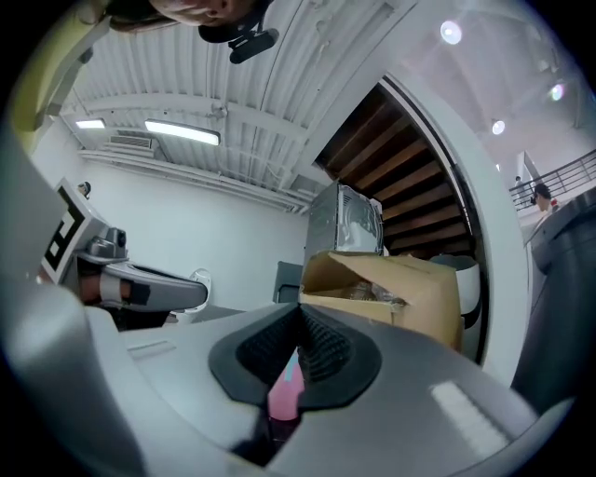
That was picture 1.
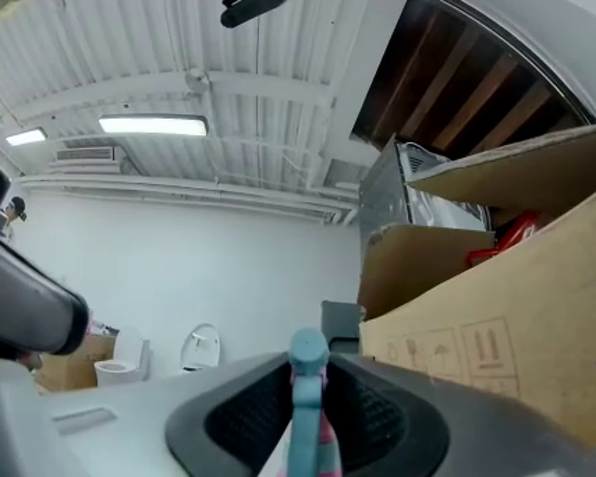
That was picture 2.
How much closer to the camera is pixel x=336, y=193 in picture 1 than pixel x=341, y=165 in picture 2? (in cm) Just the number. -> 113.3
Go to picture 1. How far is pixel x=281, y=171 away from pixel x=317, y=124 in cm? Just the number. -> 119.5
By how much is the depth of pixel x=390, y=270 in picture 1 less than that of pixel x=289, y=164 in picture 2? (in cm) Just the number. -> 208.0
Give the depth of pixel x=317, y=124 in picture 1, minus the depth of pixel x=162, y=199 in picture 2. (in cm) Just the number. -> -143.7
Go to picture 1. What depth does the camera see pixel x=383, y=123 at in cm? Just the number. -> 106.3
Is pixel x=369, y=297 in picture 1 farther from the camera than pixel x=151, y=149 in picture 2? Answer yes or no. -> No
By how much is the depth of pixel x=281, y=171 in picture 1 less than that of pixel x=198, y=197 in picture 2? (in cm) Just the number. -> 35.5
